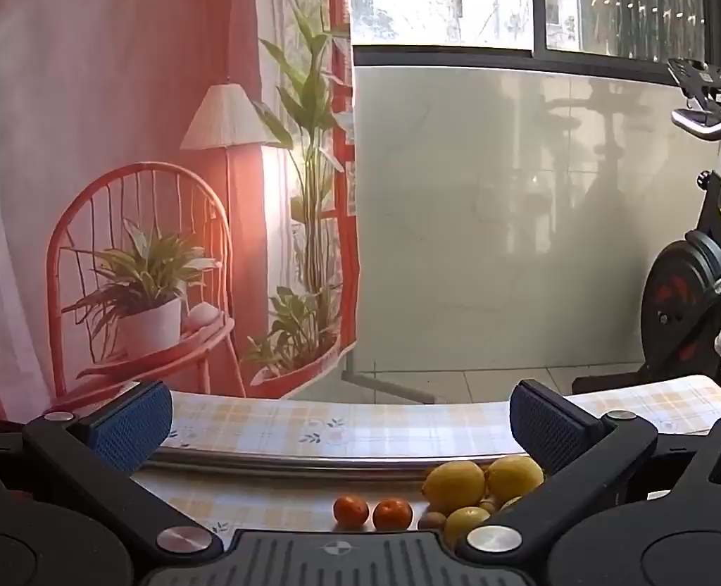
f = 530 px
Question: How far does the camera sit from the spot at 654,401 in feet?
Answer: Around 2.2 feet.

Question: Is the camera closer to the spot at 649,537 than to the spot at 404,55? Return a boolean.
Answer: True

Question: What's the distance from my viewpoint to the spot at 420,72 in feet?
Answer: Around 4.7 feet.

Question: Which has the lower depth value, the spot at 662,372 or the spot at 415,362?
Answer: The spot at 662,372.

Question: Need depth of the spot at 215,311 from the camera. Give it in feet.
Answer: Around 3.3 feet.

